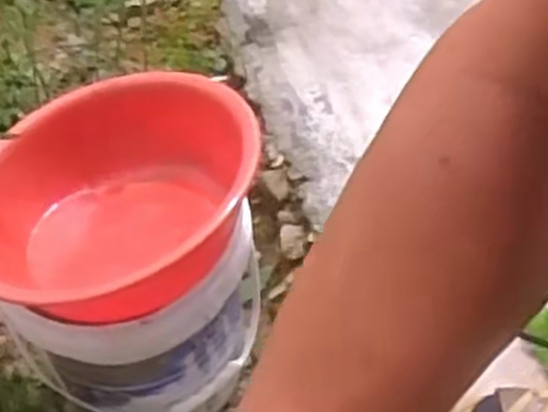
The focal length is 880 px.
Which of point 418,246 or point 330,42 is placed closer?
point 418,246

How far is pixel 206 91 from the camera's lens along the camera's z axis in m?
0.943

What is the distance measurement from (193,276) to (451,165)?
637 millimetres

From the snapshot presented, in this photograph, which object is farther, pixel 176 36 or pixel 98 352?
pixel 176 36

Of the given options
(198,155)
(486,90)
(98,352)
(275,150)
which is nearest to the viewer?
(486,90)

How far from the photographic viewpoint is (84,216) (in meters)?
0.992

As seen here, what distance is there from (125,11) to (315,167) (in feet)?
1.708

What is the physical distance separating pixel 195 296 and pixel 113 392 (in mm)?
172

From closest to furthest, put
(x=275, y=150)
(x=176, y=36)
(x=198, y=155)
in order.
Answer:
(x=198, y=155) < (x=275, y=150) < (x=176, y=36)

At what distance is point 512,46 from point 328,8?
1.303 meters

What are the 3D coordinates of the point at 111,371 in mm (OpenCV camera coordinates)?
(-173, 177, 930)

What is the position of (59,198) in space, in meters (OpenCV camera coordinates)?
(-0.246, -0.009, 1.000)

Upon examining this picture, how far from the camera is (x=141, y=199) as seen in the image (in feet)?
3.286

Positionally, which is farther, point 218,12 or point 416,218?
point 218,12

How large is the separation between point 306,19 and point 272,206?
0.397 m

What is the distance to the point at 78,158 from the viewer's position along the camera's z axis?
0.980 metres

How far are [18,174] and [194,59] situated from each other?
61.4 centimetres

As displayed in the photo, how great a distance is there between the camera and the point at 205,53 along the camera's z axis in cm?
150.9

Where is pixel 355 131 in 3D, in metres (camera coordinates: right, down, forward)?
(0.120, -0.110, 1.308)

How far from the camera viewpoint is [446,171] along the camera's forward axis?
28.0 cm

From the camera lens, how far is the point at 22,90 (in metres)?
1.456

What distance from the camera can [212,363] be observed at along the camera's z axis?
1.023 metres

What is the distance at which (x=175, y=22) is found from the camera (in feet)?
5.162
